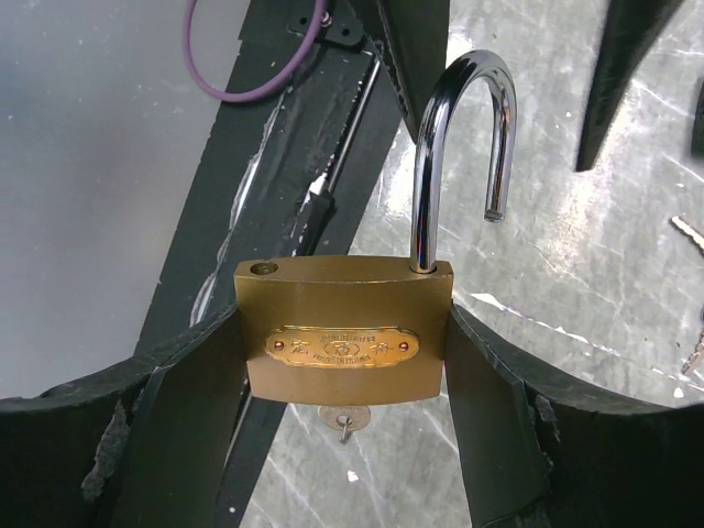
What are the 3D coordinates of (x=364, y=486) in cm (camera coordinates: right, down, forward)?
(0.4, 18.0, 34.3)

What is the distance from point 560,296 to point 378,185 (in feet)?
0.527

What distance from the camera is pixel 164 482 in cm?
8.3

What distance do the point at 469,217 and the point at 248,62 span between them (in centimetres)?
23.5

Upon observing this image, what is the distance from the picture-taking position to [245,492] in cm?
37.1

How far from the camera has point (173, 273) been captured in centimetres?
38.9

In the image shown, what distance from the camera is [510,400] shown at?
3.01 inches

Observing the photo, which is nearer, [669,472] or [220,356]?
[669,472]

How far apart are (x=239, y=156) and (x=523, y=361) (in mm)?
336

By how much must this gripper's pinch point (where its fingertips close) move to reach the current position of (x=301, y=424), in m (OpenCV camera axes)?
(-0.043, 0.116, 0.209)

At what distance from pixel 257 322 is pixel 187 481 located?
0.165 feet

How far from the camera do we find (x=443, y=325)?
0.445 ft

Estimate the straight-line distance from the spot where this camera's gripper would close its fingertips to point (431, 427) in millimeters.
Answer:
221

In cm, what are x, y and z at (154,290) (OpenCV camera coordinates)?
(-18.8, 2.7, 39.4)

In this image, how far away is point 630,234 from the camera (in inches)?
11.91

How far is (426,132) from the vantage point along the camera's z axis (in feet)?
0.391

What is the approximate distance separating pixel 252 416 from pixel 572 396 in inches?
13.62

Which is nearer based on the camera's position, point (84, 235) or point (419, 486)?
point (419, 486)

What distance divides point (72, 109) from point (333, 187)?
0.941 feet

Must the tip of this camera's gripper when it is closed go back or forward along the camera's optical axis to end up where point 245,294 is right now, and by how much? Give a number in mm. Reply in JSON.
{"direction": "back", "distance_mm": 19}

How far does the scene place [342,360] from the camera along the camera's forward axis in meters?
0.138

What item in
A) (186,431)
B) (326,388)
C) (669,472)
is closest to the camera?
(669,472)

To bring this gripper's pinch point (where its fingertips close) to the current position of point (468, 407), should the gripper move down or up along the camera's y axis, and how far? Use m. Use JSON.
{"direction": "down", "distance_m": 0.018}

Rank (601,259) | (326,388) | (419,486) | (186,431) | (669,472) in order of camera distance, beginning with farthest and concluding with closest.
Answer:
(419,486), (601,259), (326,388), (186,431), (669,472)

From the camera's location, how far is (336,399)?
0.480 feet

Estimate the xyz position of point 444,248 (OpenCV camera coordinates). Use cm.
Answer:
(6.5, -1.1, 33.4)

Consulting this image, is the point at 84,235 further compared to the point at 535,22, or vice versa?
the point at 84,235
